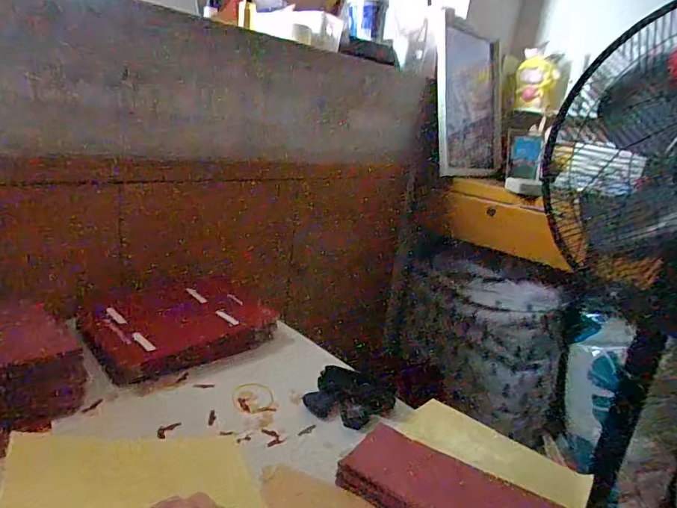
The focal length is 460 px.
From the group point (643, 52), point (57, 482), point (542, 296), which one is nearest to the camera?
point (57, 482)

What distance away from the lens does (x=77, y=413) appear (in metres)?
0.528

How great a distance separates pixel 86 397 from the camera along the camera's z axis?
1.828 ft

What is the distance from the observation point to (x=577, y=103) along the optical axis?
0.717 metres

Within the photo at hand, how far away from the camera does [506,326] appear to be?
1199 millimetres

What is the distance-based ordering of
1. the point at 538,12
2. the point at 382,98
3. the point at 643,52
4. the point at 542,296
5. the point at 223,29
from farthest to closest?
the point at 538,12, the point at 382,98, the point at 542,296, the point at 223,29, the point at 643,52

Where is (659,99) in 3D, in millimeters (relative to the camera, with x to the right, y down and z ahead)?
(440, -211, 627)

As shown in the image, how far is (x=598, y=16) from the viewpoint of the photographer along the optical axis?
1324 millimetres

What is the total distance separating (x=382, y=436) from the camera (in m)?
0.544

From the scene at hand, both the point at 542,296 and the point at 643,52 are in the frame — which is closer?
the point at 643,52

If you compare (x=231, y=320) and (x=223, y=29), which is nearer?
(x=231, y=320)

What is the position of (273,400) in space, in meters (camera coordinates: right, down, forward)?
(-0.087, 0.194, 0.606)

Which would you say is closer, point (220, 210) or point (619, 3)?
point (220, 210)

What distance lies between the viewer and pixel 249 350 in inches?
28.49

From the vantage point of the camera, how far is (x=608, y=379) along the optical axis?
1102 mm

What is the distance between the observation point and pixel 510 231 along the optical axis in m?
1.160

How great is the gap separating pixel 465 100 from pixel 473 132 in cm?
11.4

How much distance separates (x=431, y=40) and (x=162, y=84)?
0.797m

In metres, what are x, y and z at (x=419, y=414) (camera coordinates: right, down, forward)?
(0.112, 0.221, 0.630)

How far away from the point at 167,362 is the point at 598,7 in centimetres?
149.5

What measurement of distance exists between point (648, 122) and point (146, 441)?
30.39 inches

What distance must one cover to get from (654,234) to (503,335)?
596 millimetres

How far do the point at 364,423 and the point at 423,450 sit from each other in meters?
0.090
